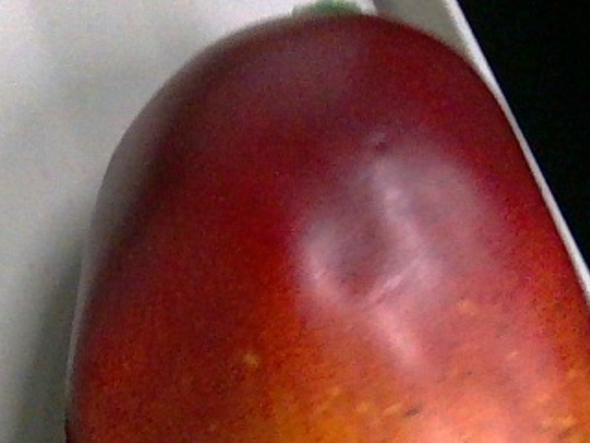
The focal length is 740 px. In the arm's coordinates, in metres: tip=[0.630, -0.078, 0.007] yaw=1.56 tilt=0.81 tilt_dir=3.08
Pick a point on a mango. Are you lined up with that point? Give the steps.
Mango: at (347, 371)
Spot straight below the gripper: (279, 407)
Gap right in the image ≈ 0.002 m
Gap up in the image ≈ 0.001 m
Image right, in the arm's axes = (cos(yaw), sin(yaw)) = (cos(1.56), sin(1.56)) = (0.011, 1.000)
Image up, in the arm's axes = (-sin(yaw), cos(yaw)) = (-1.000, 0.011)
Move = gap right × image right + gap up × image up = 0.002 × (0.011, 1.000) + 0.001 × (-1.000, 0.011) = (-0.001, 0.002) m
Goal = tip + move = (0.630, -0.078) + (-0.001, 0.002) = (0.629, -0.076) m
Distance to move = √((-0.001)² + 0.002²) = 0.002 m
Lined up (within 0.02 m)? 0.002 < 0.02, so yes
